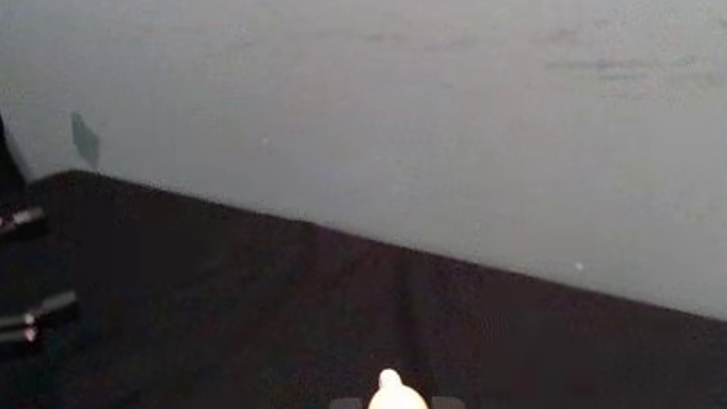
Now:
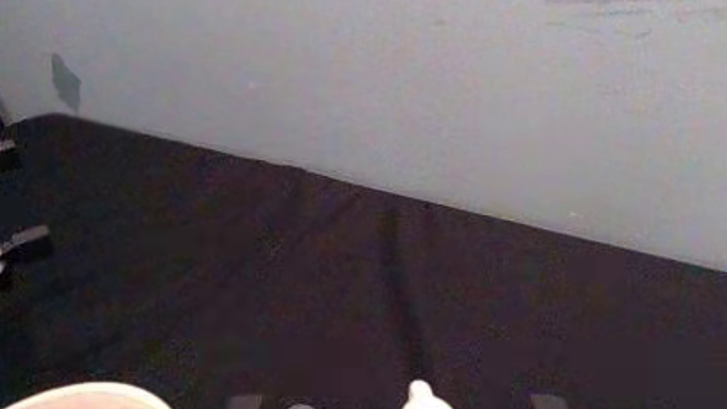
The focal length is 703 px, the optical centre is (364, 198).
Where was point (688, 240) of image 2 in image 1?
[693, 291]
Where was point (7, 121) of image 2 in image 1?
[28, 178]
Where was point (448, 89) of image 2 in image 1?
[455, 148]
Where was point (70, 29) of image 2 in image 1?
[89, 90]
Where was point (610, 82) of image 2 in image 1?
[610, 142]
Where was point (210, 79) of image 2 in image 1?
[225, 137]
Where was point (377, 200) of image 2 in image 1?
[389, 253]
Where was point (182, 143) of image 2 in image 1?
[198, 198]
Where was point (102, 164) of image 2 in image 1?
[120, 220]
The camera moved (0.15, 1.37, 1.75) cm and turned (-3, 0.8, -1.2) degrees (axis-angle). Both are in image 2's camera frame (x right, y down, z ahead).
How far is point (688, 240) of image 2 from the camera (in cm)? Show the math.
Same point in image 1: (693, 291)
Lens distortion: small
With the camera's turn undone = (693, 291) rotated by (3, -0.8, 1.2) degrees = (678, 260)
Shift in y = 260 - 240 = 20 px
Pixels from centre = 260 - 198 = 62 px
Depth = (focal length · move down - pixels from centre · move ahead) / shift = (703 · 1.37 - 62 · 1.75) / 20 = (963.11 - 108.5) / 20 = 854.61 / 20 = 42.7 cm
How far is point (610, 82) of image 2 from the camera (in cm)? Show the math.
Same point in image 1: (610, 142)
Lens distortion: small
With the camera's turn undone = (610, 142) rotated by (3, -0.8, 1.2) degrees = (602, 110)
Shift in y = 110 - 82 = 28 px
Pixels from centre = 110 - 198 = -88 px
Depth = (focal length · move down - pixels from centre · move ahead) / shift = (703 · 1.37 - (-88) · 1.75) / 28 = (963.11 - (-154)) / 28 = 1117.11 / 28 = 39.9 cm
